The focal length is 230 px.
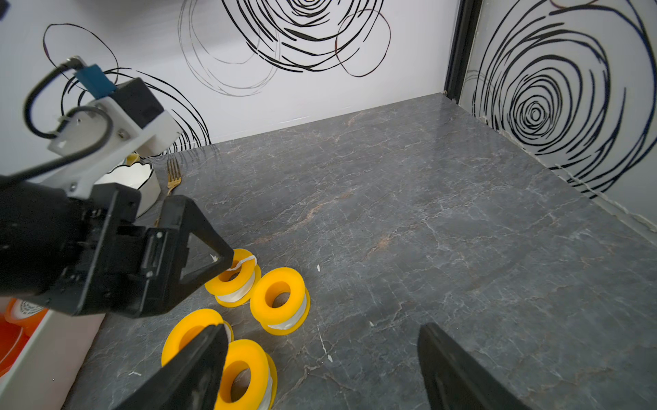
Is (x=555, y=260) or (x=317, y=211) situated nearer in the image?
(x=555, y=260)

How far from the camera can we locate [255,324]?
24.2 cm

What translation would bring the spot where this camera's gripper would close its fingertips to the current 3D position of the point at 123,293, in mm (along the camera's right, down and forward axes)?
(-118, -1, 40)

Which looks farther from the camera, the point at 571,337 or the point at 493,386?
the point at 571,337

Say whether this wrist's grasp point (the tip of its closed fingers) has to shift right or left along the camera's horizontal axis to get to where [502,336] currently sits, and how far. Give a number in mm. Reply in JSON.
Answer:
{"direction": "right", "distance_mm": 156}

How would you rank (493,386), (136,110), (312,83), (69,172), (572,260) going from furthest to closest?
(312,83) > (572,260) > (136,110) > (69,172) > (493,386)

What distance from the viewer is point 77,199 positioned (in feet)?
0.453

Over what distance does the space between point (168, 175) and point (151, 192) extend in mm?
78

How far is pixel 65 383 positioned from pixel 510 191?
0.535 metres

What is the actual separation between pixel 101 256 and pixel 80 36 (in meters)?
0.581

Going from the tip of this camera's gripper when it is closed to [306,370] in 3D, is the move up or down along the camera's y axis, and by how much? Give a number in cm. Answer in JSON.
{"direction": "down", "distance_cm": 8.9}

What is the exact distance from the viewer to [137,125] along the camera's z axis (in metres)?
0.164

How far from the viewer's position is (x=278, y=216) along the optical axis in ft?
1.151

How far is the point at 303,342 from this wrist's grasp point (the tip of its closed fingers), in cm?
14.8

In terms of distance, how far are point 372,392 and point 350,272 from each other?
0.105 meters

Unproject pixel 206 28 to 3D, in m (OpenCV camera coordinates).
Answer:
(-0.230, -0.329, 0.461)

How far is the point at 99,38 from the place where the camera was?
17.79 inches

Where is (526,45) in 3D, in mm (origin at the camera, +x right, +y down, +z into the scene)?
(343, -247, 384)

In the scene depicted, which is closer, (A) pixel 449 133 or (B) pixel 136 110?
(B) pixel 136 110

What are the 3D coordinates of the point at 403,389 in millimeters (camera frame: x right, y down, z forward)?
(66, 140, 185)

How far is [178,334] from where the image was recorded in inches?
8.78

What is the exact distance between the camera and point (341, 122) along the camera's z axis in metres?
0.531

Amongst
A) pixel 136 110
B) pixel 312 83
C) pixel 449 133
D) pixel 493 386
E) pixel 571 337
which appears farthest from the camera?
pixel 312 83

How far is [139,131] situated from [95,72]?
0.042 m

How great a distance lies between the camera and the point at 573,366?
0.178 m

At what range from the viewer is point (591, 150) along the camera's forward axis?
321 millimetres

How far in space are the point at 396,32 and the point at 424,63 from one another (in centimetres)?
9.6
